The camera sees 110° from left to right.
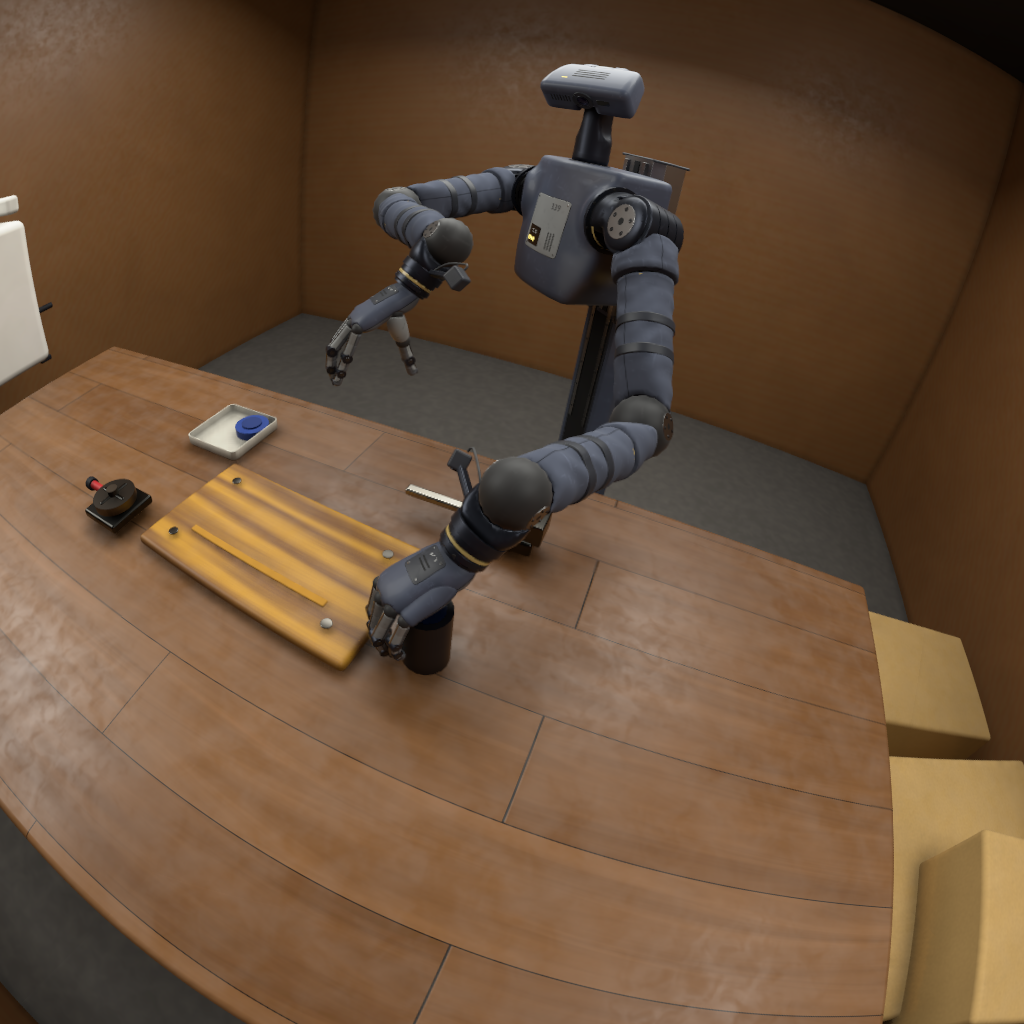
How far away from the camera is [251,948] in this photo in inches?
12.94

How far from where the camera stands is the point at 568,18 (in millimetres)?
1727

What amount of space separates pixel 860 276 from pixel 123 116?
341.6cm

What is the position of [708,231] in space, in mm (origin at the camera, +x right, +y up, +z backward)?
(938, 1339, -2181)

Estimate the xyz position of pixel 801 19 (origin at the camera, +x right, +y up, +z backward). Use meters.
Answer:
(1.283, 2.183, -1.377)

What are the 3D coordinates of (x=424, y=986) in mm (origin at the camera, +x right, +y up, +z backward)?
(-78, -422, -336)

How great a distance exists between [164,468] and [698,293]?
2426mm

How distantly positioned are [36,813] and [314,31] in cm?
355.0

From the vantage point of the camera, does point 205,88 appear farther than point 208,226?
No

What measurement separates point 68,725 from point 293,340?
9.375 ft

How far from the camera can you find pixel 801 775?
54.1 cm

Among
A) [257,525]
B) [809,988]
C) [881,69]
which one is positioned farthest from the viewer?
[881,69]

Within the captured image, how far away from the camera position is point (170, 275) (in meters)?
2.064

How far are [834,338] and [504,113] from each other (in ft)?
6.538

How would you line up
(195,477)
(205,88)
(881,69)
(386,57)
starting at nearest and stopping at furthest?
(195,477) < (881,69) < (205,88) < (386,57)

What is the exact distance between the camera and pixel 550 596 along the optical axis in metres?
0.723

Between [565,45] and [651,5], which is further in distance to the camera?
[565,45]

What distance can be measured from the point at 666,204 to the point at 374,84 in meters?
2.440

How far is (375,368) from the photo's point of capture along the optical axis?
2701 millimetres

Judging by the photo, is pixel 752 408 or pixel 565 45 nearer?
pixel 565 45

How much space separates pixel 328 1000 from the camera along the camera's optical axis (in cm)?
30.8

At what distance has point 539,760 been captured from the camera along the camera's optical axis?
53.7 centimetres

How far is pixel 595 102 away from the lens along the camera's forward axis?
72.6cm
